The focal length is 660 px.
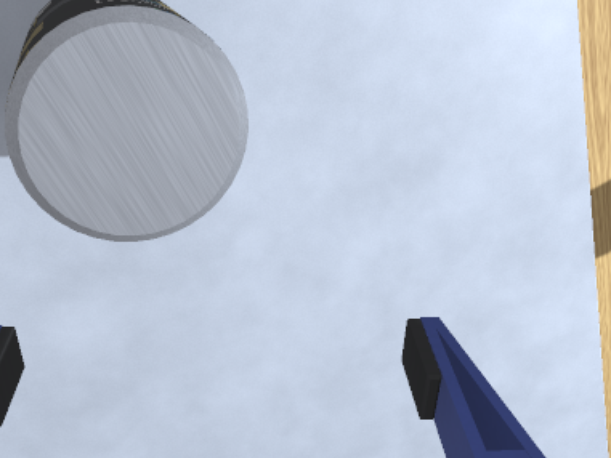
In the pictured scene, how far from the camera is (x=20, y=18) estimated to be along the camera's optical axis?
270mm

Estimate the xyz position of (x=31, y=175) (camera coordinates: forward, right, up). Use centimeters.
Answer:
(19.1, -8.2, 1.6)

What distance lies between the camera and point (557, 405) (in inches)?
18.90

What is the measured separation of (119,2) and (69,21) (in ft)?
0.06

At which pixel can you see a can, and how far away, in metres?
(124, 114), 0.193 metres

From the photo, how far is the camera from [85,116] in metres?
0.19

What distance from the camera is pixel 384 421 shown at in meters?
0.43

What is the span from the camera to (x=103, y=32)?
18.2 centimetres

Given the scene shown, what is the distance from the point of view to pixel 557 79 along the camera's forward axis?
14.59 inches

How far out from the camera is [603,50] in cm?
125.0

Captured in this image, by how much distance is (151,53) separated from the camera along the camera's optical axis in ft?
0.62

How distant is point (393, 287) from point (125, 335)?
0.508ft

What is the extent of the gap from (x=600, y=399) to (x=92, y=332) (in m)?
0.36

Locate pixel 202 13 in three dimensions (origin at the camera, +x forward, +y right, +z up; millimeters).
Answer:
(295, -46, 96)
